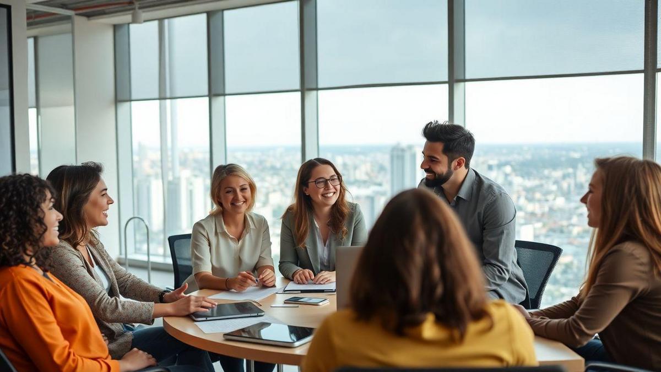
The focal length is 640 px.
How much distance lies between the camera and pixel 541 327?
7.52ft

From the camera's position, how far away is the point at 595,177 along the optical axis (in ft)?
7.67

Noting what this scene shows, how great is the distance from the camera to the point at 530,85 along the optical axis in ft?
15.9

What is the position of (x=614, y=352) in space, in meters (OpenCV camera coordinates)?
(1.03, 0.60, 2.30)

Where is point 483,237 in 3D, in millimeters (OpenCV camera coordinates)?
(783, 262, 3252)

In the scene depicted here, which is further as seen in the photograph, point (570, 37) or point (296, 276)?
point (570, 37)

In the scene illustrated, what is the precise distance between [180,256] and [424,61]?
8.57ft

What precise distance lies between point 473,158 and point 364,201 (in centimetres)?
113

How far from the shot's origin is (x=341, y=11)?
18.6ft

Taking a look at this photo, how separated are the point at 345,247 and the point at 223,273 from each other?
1.29 meters

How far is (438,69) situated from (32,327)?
389 centimetres

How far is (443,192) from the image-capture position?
11.5 feet

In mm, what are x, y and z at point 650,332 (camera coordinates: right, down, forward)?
(1104, 506, 2199)

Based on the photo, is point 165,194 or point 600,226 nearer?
point 600,226

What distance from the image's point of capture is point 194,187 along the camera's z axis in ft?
23.2

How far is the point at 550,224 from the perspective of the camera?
16.1 ft

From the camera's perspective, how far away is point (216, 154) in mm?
6676

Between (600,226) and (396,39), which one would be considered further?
(396,39)

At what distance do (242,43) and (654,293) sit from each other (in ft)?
16.3

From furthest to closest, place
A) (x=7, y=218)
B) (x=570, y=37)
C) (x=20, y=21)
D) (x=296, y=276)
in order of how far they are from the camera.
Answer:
(x=20, y=21) → (x=570, y=37) → (x=296, y=276) → (x=7, y=218)

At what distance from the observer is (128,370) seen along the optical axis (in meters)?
2.43

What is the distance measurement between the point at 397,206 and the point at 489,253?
1.93 m

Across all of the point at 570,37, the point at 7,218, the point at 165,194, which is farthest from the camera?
the point at 165,194
